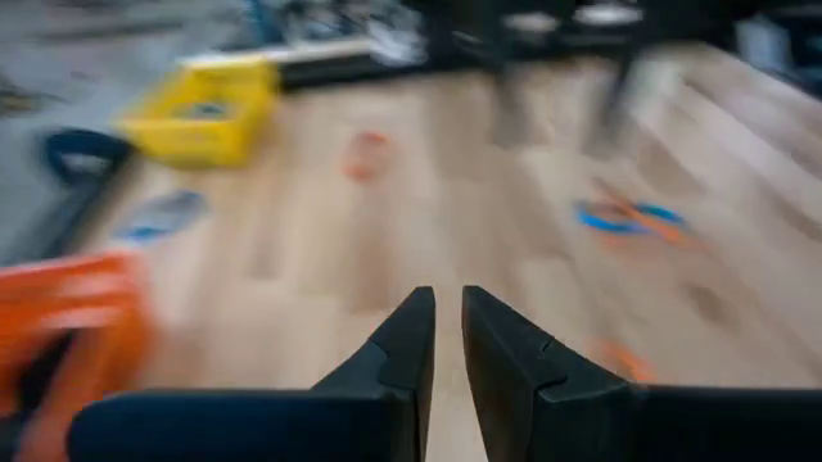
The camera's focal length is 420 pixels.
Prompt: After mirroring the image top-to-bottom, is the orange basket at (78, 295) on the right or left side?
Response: Left

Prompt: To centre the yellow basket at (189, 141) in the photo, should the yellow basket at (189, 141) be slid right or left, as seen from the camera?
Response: Right

